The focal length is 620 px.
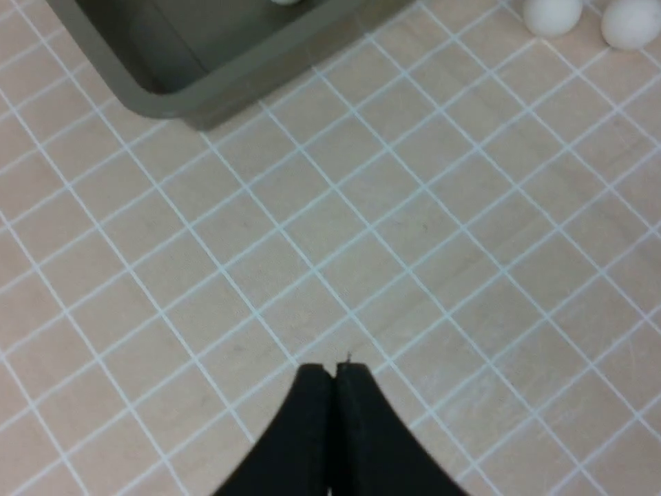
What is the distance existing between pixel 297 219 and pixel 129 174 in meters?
0.123

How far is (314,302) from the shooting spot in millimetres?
401

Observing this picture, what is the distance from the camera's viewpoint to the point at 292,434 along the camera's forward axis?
88 mm

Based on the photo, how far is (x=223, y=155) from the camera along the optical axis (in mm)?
438

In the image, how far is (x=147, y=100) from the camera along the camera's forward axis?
35.0cm

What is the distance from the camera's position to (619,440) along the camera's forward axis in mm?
372

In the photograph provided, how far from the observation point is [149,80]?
0.447 m

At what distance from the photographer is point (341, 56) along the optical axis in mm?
462

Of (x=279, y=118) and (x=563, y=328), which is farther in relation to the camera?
(x=279, y=118)

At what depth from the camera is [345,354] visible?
1.280 ft

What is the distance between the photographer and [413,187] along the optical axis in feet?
1.401

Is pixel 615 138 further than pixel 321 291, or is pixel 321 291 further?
pixel 615 138

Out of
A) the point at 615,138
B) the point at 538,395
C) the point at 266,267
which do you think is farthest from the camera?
the point at 615,138

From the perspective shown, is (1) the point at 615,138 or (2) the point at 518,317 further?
(1) the point at 615,138

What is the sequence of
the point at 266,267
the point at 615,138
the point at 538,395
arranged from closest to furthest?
1. the point at 538,395
2. the point at 266,267
3. the point at 615,138

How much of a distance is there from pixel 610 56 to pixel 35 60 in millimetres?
425

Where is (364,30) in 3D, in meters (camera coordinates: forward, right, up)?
(0.457, 0.025, 0.159)

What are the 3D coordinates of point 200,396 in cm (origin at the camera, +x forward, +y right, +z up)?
(38.3, -8.0, -9.2)

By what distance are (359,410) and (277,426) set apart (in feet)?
0.042

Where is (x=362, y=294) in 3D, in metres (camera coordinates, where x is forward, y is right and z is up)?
(0.403, 0.021, -0.030)

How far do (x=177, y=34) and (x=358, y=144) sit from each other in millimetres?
162

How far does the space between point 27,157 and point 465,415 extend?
0.346 meters

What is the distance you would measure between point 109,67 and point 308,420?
1.054 ft
